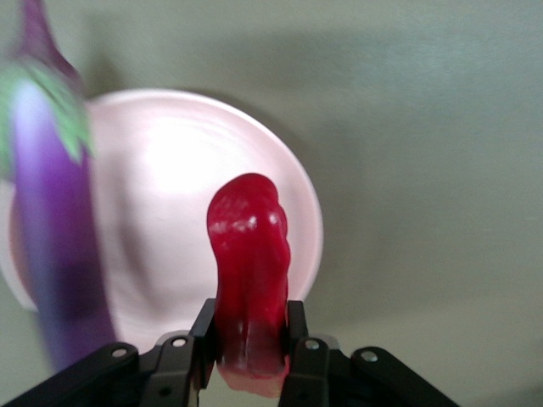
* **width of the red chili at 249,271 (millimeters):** 27
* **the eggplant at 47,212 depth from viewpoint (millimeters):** 157
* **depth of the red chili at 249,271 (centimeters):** 11.9
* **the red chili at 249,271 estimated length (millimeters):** 81
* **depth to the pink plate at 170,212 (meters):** 0.227
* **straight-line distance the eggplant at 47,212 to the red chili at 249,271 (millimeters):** 109
